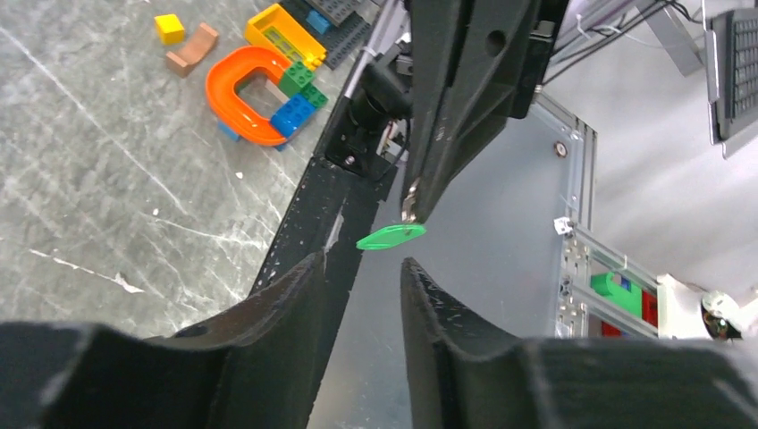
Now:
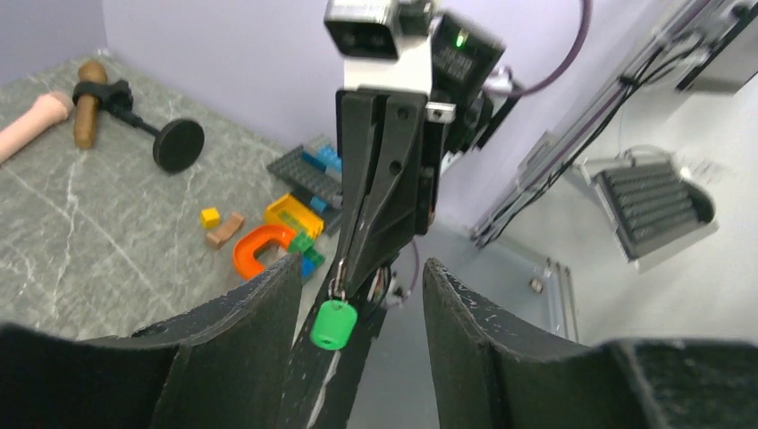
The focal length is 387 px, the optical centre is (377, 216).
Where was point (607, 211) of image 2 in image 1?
[712, 74]
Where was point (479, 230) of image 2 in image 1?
hidden
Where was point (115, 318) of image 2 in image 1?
[54, 164]
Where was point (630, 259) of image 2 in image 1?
[717, 141]
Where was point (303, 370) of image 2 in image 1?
[301, 235]
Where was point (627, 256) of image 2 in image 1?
[713, 137]
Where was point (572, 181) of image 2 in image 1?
[653, 24]
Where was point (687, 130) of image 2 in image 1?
out of view
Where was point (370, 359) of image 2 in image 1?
[376, 225]
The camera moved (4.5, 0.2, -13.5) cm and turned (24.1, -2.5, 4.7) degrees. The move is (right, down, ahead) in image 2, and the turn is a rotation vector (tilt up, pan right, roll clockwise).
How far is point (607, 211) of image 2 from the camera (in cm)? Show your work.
In image 1: (712, 74)
Lens distortion: small
Without the rotation = (712, 74) rotated by (-24.1, 2.5, -4.7) degrees = (710, 214)
Disparity in x = 710 − 607 = 103 px
Pixels from centre = 710 − 377 = 333 px
Depth = (focal length × move right − pixels from centre × move ahead) / disparity = (387 × 4.5 − 333 × (-13.5)) / 103 = (1741.5 − (-4495.5)) / 103 = 6237 / 103 = 60.6 cm
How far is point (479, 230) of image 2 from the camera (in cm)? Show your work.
In image 1: hidden, so can't triangulate
Estimated depth ≈ 94.9 cm
